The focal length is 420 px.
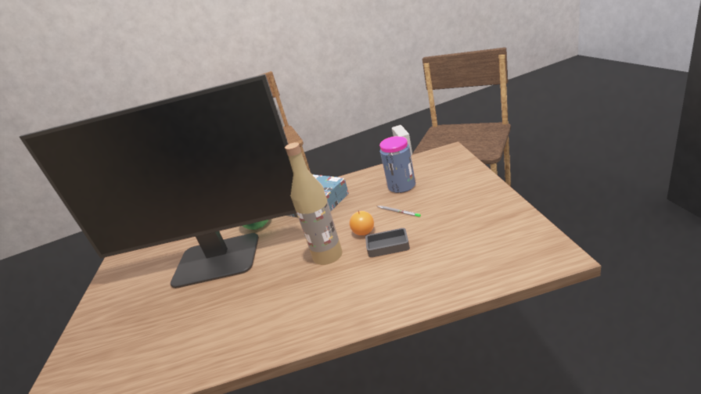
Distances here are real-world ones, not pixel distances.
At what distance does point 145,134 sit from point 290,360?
0.591 meters

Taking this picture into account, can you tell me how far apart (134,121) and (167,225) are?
10.87 inches

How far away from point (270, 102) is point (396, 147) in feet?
1.238

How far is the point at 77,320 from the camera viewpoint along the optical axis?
1053 millimetres

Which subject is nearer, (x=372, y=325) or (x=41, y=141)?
(x=372, y=325)

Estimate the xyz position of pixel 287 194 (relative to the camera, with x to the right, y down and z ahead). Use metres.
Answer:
(-0.156, -0.007, 1.049)

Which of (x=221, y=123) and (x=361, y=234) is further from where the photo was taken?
(x=361, y=234)

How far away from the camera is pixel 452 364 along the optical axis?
160.7 centimetres

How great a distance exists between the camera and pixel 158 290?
108.5 centimetres

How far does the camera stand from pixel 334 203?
4.042ft

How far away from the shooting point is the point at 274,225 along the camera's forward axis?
1229 mm

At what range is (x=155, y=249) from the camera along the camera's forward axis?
1267mm

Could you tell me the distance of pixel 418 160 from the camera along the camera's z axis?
1.369 metres

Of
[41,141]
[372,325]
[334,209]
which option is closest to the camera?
[372,325]

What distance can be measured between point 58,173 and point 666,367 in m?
1.898

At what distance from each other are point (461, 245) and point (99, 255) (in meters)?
0.921

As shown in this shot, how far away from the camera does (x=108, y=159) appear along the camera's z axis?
0.976 metres

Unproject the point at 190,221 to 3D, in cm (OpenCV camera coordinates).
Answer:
(-40.5, 6.2, 107.1)

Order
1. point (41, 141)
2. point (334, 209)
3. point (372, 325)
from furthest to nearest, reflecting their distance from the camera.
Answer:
point (334, 209) → point (41, 141) → point (372, 325)

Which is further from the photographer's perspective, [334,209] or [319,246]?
[334,209]

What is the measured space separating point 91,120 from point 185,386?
1.970ft

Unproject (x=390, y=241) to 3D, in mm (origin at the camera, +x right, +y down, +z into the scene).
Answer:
(98, 110, 1030)

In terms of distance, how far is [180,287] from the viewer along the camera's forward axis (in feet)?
3.512
